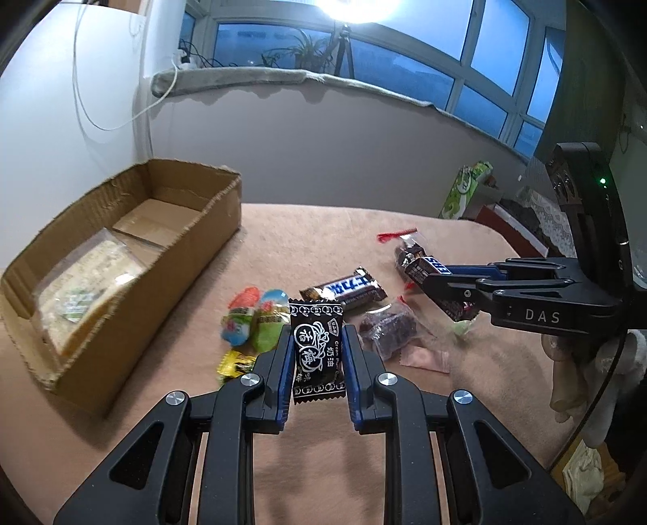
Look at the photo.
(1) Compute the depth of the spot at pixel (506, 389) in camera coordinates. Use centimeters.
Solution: It's about 17.5 centimetres away.
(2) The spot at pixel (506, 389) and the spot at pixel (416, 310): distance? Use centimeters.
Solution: Approximately 13.5 centimetres.
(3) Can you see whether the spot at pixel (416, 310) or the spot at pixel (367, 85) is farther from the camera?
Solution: It would be the spot at pixel (367, 85).
